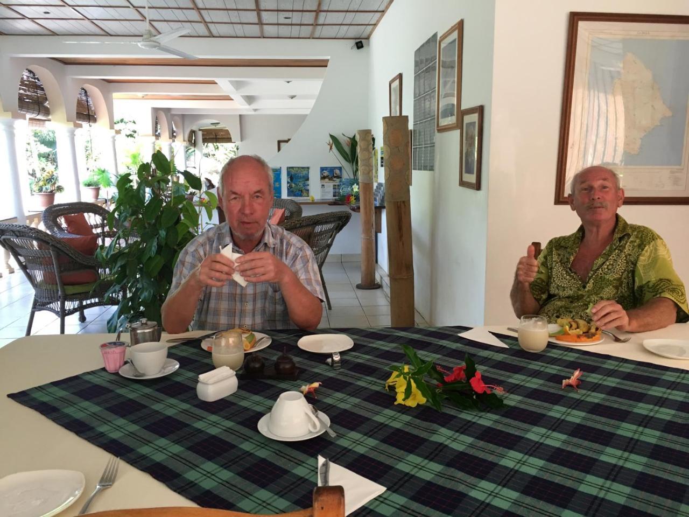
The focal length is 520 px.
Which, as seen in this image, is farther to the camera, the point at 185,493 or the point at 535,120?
the point at 535,120

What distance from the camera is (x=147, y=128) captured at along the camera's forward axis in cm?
1417

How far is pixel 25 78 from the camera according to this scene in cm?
798

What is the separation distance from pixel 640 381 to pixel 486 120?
1.79m

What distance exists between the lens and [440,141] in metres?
3.81

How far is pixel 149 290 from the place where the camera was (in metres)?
2.92

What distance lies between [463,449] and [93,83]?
35.5 ft

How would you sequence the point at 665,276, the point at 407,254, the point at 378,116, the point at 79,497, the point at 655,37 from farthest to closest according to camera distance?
the point at 378,116 → the point at 407,254 → the point at 655,37 → the point at 665,276 → the point at 79,497

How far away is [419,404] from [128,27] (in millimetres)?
6631

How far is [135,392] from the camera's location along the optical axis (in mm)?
1303

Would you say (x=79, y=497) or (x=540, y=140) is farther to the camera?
(x=540, y=140)

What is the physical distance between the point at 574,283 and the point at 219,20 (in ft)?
17.5

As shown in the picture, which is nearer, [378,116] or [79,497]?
[79,497]

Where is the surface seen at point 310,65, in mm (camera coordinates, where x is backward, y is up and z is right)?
(-8023, 2962, -516)

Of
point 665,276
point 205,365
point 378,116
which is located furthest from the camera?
point 378,116

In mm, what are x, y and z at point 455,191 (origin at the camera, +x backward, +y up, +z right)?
(-3449, 439, 733)

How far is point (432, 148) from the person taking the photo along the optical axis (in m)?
4.03

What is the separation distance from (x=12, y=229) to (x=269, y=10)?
340 centimetres

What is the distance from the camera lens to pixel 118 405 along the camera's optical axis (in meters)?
1.23

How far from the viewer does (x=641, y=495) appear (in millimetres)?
895

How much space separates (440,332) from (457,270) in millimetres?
1790

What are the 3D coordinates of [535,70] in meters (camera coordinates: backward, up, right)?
(-2.68, 0.96, 0.98)

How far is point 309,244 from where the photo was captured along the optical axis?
4480mm
